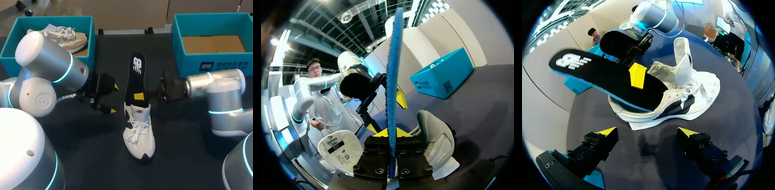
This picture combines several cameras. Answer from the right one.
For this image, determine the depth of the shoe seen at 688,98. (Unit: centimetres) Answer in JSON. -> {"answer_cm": 15.5}
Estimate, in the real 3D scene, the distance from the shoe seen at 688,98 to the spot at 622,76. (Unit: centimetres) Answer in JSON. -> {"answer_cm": 13.2}
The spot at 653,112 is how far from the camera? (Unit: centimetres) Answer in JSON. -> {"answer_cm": 14.2}
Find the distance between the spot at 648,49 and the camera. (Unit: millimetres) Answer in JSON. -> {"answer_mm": 432}
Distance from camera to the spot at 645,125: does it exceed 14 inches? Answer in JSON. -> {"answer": false}
